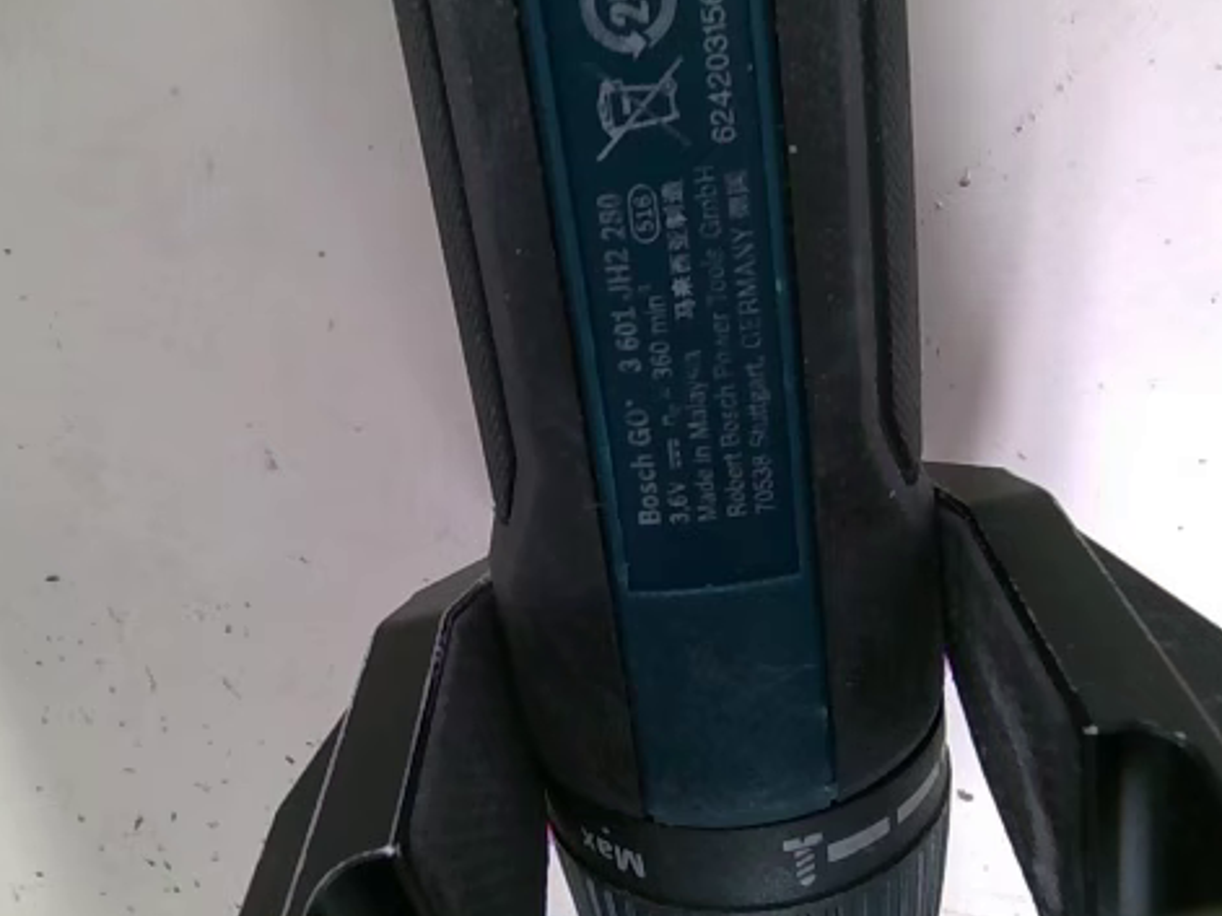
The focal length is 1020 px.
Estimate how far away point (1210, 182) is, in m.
0.093
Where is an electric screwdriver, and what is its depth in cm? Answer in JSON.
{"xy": [657, 50], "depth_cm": 6.1}
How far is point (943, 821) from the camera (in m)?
0.093
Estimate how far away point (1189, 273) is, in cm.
9.7
